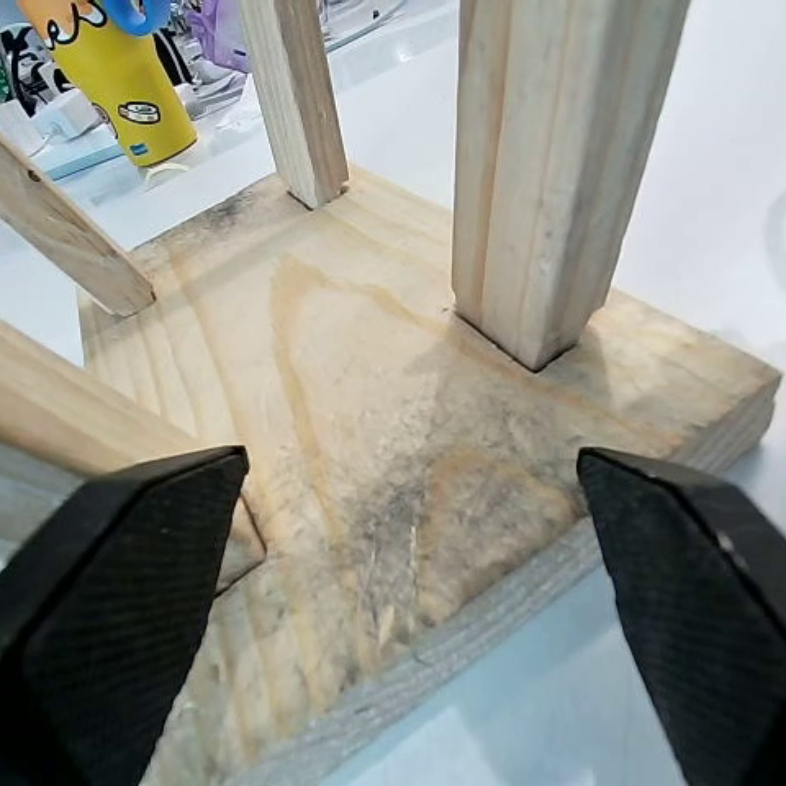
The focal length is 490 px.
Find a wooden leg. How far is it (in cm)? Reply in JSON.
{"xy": [562, 81], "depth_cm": 9.1}
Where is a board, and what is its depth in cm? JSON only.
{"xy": [413, 495], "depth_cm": 10.9}
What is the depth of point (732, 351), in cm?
11.9
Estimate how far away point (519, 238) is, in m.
0.117
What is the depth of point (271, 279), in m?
0.192
